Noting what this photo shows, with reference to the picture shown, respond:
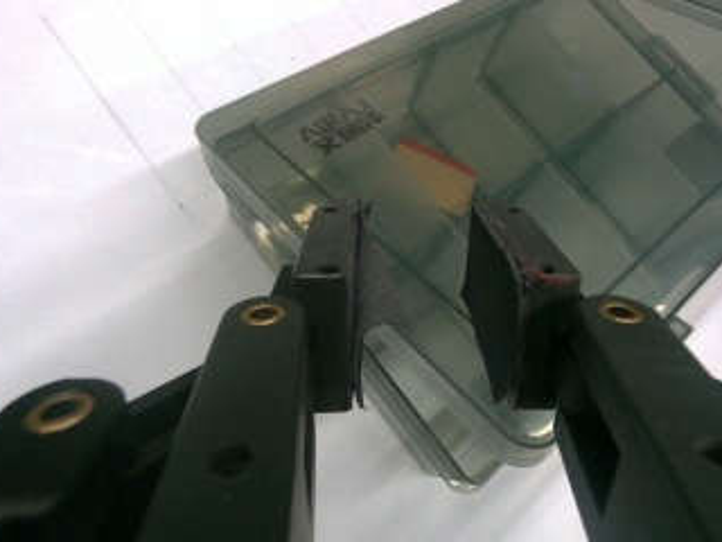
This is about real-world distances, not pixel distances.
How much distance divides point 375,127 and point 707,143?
0.499ft

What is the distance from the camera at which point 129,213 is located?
0.609ft

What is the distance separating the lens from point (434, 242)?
0.158 m

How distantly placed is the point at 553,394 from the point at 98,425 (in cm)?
7.1

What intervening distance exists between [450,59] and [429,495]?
170mm

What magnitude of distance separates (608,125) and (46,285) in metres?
0.224

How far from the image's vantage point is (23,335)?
0.165 metres

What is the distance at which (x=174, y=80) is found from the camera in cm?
20.9

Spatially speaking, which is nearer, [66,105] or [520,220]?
[520,220]

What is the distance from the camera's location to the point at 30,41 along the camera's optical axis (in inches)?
8.03

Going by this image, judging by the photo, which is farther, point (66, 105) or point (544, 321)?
point (66, 105)

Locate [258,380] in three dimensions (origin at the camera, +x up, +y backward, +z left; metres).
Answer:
(-0.014, -0.065, 0.013)

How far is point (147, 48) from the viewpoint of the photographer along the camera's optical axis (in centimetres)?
21.2

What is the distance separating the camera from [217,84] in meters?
0.212

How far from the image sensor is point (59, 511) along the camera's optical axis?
0.050 meters

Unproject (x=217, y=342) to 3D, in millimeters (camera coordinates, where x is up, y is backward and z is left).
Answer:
(-10, -72, 21)

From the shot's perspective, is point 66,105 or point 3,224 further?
point 66,105
